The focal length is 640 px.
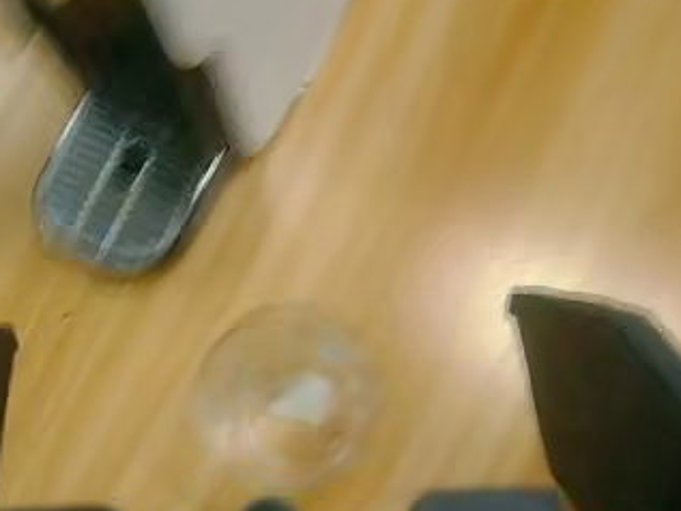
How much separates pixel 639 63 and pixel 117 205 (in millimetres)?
281

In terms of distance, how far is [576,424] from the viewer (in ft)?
0.329

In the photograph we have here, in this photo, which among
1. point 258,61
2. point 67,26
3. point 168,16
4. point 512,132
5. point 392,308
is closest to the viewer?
point 168,16

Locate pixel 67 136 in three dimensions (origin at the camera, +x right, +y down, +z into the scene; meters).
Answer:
(-0.143, -0.063, 0.336)

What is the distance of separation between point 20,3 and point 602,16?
299 millimetres

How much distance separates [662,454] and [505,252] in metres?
0.266

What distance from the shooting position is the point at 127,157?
0.333 metres

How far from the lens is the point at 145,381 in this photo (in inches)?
12.60

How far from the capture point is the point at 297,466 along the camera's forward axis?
0.306m

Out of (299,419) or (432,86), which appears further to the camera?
(432,86)

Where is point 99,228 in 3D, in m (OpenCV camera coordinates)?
(-0.122, -0.014, 0.320)

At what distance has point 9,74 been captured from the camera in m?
0.379

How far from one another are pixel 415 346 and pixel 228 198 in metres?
0.128

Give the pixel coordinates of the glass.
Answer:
[286, 393]

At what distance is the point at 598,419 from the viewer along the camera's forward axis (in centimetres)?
9.5

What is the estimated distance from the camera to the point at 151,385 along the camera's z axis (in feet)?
1.048

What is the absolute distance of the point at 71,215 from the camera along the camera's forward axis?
0.322 meters

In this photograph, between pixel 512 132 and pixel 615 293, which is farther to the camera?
pixel 512 132
